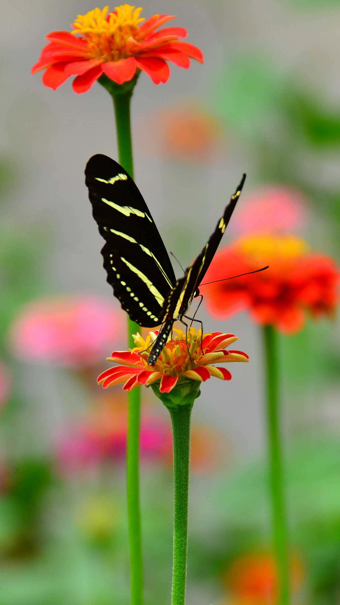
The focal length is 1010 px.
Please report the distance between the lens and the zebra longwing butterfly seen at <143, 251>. about 235mm
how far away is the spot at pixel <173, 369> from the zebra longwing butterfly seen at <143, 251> about 39mm
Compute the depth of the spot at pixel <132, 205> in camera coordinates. about 230mm
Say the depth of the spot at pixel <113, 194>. about 226mm
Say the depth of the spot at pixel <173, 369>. about 206mm
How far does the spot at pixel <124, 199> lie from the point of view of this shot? about 229mm
